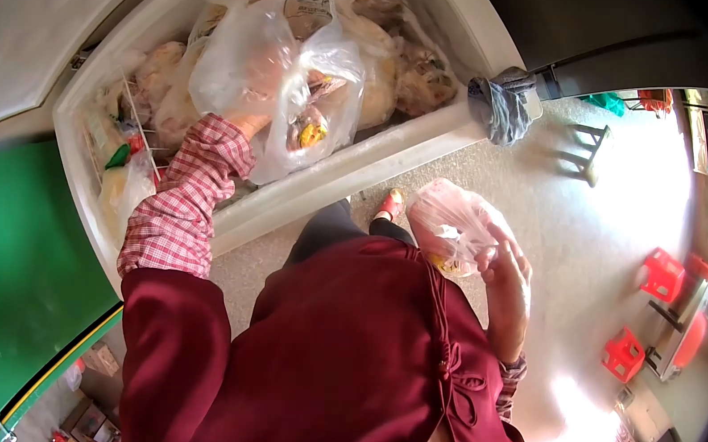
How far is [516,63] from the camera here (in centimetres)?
39.0

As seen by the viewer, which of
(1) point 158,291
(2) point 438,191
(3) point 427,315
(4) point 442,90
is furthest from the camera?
(4) point 442,90

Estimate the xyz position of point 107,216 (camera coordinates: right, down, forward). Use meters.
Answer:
(-0.643, -0.021, 0.510)

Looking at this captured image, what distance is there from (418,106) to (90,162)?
840 mm

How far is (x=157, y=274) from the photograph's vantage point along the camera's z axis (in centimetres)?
22.1

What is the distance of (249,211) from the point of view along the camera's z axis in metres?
0.472

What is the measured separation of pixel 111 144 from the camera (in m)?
0.428

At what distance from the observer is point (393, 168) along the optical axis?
0.455 m

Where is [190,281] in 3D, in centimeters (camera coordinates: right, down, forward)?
(-17.1, 6.3, 24.8)

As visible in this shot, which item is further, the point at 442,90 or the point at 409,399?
the point at 442,90

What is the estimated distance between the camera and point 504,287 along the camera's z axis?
30.3cm

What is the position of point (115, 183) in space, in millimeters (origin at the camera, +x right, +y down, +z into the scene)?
(-527, -94, 441)

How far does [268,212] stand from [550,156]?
4.531ft

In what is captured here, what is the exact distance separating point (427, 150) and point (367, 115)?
0.133 metres

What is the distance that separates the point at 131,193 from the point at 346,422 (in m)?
0.599

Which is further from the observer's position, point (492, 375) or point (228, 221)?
point (228, 221)

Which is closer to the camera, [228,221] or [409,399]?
[409,399]

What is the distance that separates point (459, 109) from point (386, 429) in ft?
1.600

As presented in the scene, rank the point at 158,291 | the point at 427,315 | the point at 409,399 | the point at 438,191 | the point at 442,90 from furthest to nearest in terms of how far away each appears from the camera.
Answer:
the point at 442,90, the point at 438,191, the point at 427,315, the point at 158,291, the point at 409,399

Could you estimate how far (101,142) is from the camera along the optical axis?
0.417m

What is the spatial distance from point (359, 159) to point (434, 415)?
1.294ft

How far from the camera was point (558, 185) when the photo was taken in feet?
3.834

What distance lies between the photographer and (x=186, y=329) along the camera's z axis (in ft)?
0.630
